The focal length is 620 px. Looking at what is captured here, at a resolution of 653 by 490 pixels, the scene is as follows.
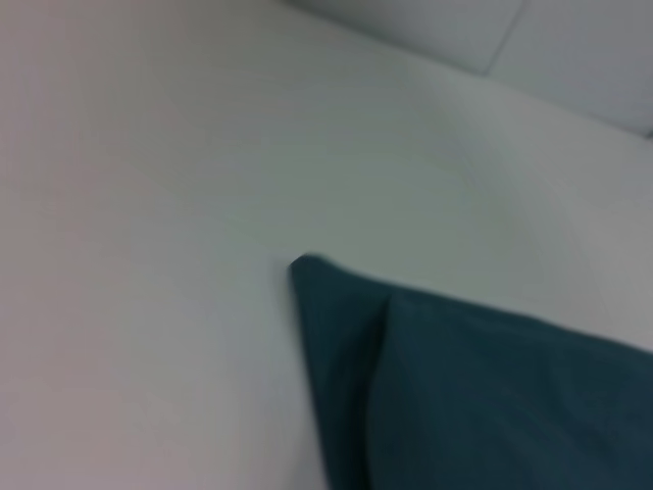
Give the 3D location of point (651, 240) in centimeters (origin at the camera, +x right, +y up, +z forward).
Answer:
(34.8, 0.9, 66.0)

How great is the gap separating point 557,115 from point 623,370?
0.61 m

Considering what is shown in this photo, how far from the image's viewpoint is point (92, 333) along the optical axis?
0.26 meters

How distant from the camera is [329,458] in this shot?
26.0 cm

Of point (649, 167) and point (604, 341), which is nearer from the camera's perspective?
point (604, 341)

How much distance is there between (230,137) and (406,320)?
0.645 feet

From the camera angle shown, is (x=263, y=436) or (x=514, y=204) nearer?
(x=263, y=436)

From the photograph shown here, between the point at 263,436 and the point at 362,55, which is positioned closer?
the point at 263,436

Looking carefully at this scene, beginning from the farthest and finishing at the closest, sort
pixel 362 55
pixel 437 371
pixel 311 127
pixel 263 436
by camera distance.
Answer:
1. pixel 362 55
2. pixel 311 127
3. pixel 437 371
4. pixel 263 436

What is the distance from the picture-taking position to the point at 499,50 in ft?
3.19

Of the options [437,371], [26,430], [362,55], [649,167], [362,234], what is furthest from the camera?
[649,167]

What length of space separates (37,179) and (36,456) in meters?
0.17

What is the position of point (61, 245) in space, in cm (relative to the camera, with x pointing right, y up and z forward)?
(-12.3, 0.2, 29.8)

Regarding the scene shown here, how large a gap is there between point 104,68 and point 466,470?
1.213 ft

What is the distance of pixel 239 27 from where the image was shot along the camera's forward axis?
66.3 cm

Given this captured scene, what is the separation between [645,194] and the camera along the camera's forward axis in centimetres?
79.8

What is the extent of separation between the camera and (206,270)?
326 millimetres

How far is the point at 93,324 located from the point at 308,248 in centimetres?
14.7

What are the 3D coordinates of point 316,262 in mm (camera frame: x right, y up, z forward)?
(-2, -8, 366)

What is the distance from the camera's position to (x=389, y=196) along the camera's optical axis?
484 mm

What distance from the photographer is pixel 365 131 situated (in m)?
0.57

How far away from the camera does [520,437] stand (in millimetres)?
317

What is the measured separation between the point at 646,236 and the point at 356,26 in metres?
0.47
